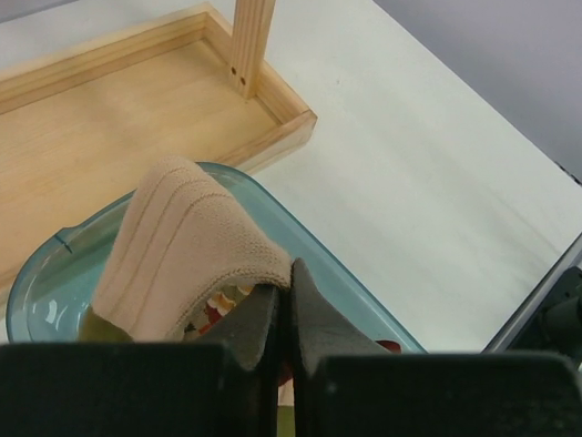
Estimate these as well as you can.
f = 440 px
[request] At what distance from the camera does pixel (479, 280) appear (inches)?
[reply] 21.2 in
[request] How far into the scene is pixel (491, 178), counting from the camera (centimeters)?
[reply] 62.1 cm
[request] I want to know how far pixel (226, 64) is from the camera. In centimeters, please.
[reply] 60.4 cm
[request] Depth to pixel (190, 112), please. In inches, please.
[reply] 21.8 in
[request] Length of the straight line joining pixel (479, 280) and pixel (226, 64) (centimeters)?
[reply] 44.0 cm
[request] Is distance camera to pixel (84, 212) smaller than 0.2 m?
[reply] No
